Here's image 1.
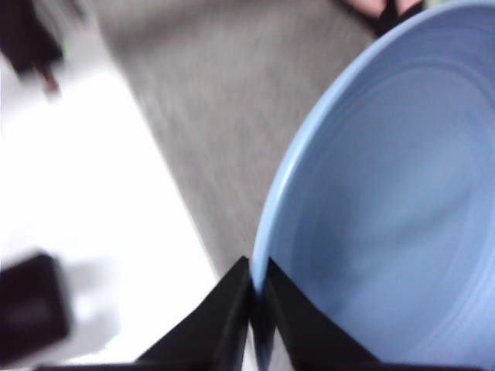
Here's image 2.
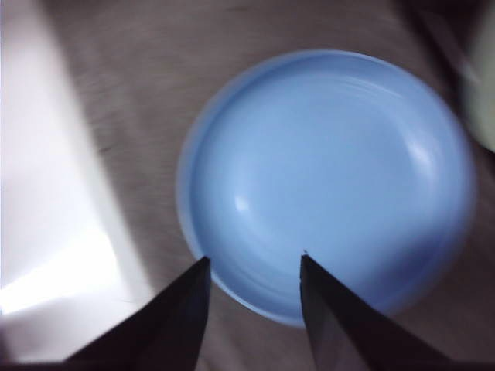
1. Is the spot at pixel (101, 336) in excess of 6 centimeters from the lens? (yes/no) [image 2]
Yes
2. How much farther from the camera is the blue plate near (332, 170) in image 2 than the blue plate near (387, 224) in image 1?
11.0 centimeters
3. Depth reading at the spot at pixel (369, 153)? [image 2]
~26.2 centimeters
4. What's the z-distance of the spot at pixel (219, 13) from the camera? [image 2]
~29.3 centimeters
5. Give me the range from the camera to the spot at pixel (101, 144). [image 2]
~28.7 centimeters
